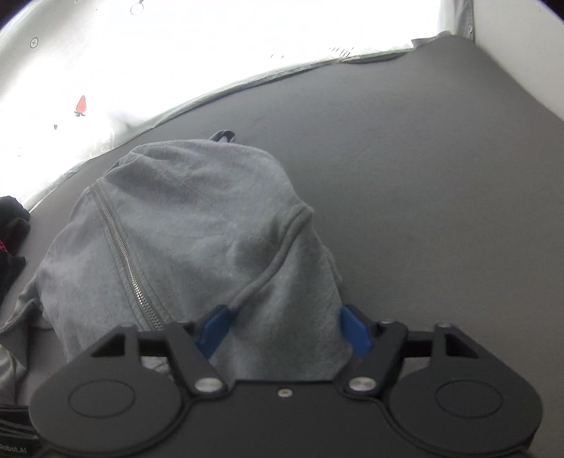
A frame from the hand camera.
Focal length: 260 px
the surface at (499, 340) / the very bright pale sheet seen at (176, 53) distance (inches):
26
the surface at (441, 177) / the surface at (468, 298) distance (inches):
5
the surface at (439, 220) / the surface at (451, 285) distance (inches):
3
